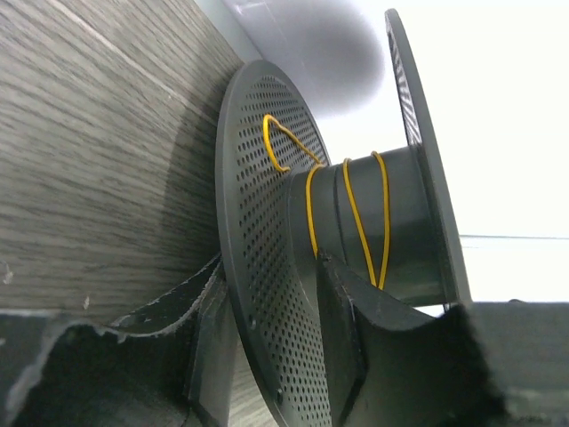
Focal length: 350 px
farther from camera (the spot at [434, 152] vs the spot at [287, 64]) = the spot at [287, 64]
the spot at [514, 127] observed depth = 272 millimeters
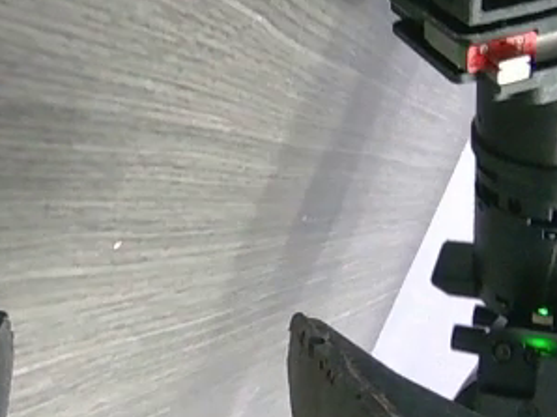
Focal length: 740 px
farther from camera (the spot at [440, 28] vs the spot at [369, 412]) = the spot at [440, 28]
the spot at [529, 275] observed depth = 274 millimeters
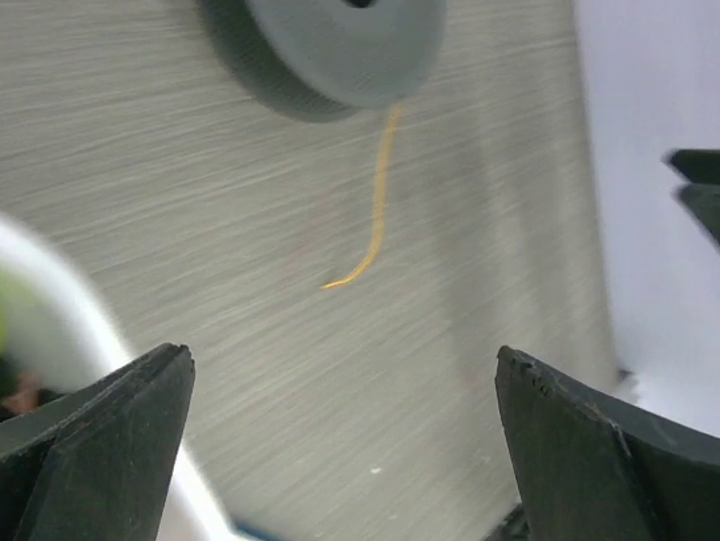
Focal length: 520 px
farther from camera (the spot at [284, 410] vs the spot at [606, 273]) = the spot at [606, 273]
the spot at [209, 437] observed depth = 398 millimeters
